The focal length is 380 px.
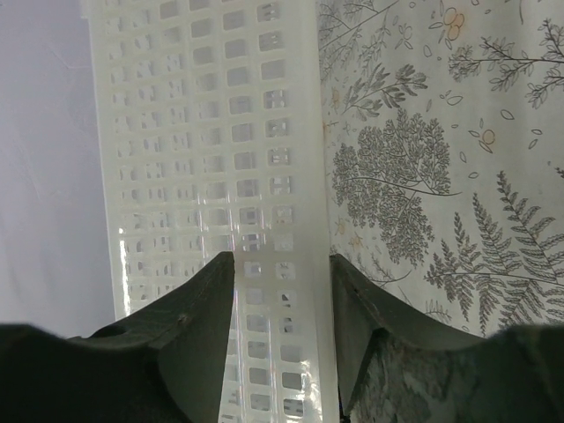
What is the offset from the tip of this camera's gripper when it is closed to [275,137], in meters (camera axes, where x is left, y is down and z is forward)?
(0.003, -0.050, 0.006)

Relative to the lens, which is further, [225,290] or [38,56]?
[38,56]

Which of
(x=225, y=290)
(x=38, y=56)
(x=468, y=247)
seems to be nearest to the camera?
(x=225, y=290)

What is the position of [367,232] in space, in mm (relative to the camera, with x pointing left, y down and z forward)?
(-70, 17, 312)

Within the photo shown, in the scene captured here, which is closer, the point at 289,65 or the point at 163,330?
the point at 163,330

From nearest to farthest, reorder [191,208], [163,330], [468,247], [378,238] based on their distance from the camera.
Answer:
[163,330], [191,208], [468,247], [378,238]

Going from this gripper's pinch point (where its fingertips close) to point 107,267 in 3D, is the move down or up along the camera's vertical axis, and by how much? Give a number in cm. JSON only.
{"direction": "down", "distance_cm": 6.2}

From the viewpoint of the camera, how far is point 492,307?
0.196 metres

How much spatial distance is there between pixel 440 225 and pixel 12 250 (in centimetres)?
53.9

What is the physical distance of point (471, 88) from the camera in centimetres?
19.6

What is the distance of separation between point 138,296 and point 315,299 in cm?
8.8

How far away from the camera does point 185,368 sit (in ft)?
0.240

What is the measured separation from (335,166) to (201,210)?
8.19 inches

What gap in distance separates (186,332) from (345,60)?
0.974ft

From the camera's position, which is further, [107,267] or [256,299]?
[107,267]

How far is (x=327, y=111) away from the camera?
1.188ft

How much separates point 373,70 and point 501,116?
0.123 meters

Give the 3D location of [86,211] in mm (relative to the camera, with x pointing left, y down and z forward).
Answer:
(271, -1, 528)

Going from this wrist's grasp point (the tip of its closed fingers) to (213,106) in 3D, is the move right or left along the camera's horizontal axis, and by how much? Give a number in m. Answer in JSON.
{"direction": "left", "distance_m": 0.029}

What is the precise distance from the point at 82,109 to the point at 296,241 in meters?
0.459

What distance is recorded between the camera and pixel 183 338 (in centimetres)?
7.4

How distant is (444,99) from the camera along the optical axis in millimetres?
216

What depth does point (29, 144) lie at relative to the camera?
48.9 cm

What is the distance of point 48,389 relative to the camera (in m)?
0.037

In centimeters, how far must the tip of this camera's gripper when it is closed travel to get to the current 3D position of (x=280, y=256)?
0.9

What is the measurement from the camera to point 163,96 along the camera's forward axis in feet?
0.573

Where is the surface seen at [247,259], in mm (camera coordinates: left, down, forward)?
(15, 21, 164)
